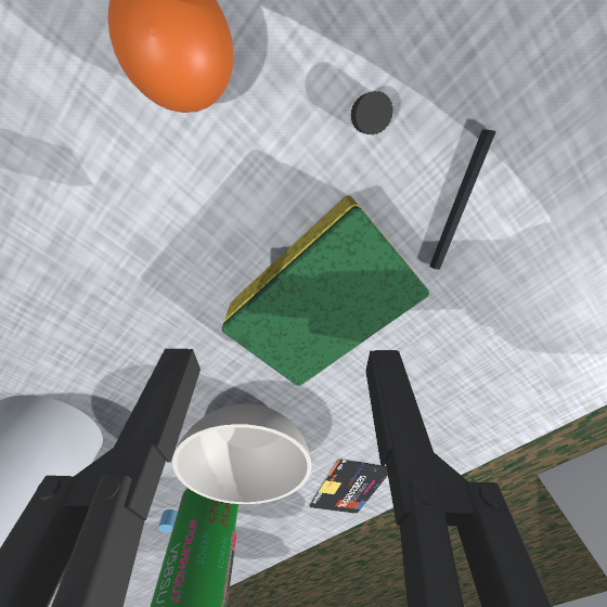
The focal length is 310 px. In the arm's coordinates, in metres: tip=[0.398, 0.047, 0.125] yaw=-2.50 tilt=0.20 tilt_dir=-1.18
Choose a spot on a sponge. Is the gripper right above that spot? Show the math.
Sponge: pixel (324, 295)
Where the gripper would land: (284, 297)
Error right in the picture ≈ 0.020 m
Error up in the picture ≈ 0.001 m
Picture right, in the arm's axes = (cos(yaw), sin(yaw)) = (cos(-2.50), sin(-2.50)) = (-0.801, -0.598)
Picture up, in the arm's axes = (-sin(yaw), cos(yaw)) = (0.598, -0.801)
Move = error right * picture right + error up * picture up = 0.020 * (-0.801, -0.598) + 0.001 * (0.598, -0.801) = (-0.015, -0.013) m
New position = tip + move = (0.398, 0.047) + (-0.015, -0.013) = (0.383, 0.034) m
Distance to move = sqrt((-0.015)^2 + (-0.013)^2) = 0.01985 m
Lined up (within 0.02 m)? 0.01985 < 0.02, so yes
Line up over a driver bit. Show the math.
Driver bit: pixel (463, 196)
Where the gripper would land: (284, 297)
Error right in the picture ≈ 0.090 m
Error up in the picture ≈ 0.043 m
Picture right, in the arm's axes = (cos(yaw), sin(yaw)) = (cos(-2.50), sin(-2.50)) = (-0.801, -0.598)
Picture up, in the arm's axes = (-sin(yaw), cos(yaw)) = (0.598, -0.801)
Move = error right * picture right + error up * picture up = 0.090 * (-0.801, -0.598) + 0.043 * (0.598, -0.801) = (-0.046, -0.088) m
New position = tip + move = (0.398, 0.047) + (-0.046, -0.088) = (0.352, -0.041) m
Distance to move = sqrt((-0.046)^2 + (-0.088)^2) = 0.099 m
Lined up before the move (within 0.02 m)? 0.099 >= 0.02, so no
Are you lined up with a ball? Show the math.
Ball: pixel (173, 50)
Where the gripper would land: (284, 297)
Error right in the picture ≈ -0.030 m
Error up in the picture ≈ 0.094 m
Picture right, in the arm's axes = (cos(yaw), sin(yaw)) = (cos(-2.50), sin(-2.50)) = (-0.801, -0.598)
Picture up, in the arm's axes = (-sin(yaw), cos(yaw)) = (0.598, -0.801)
Move = error right * picture right + error up * picture up = -0.030 * (-0.801, -0.598) + 0.094 * (0.598, -0.801) = (0.080, -0.057) m
New position = tip + move = (0.398, 0.047) + (0.080, -0.057) = (0.478, -0.010) m
Distance to move = sqrt(0.080^2 + (-0.057)^2) = 0.098 m
Lined up (within 0.02 m)? 0.098 >= 0.02, so no
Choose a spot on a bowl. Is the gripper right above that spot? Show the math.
Bowl: pixel (243, 455)
Where the gripper would land: (284, 297)
Error right in the picture ≈ -0.040 m
Error up in the picture ≈ -0.162 m
Picture right, in the arm's axes = (cos(yaw), sin(yaw)) = (cos(-2.50), sin(-2.50)) = (-0.801, -0.598)
Picture up, in the arm's axes = (-sin(yaw), cos(yaw)) = (0.598, -0.801)
Move = error right * picture right + error up * picture up = -0.040 * (-0.801, -0.598) + (-0.162) * (0.598, -0.801) = (-0.065, 0.154) m
New position = tip + move = (0.398, 0.047) + (-0.065, 0.154) = (0.333, 0.201) m
Distance to move = sqrt((-0.065)^2 + 0.154^2) = 0.167 m
Lined up (within 0.02 m)? 0.167 >= 0.02, so no
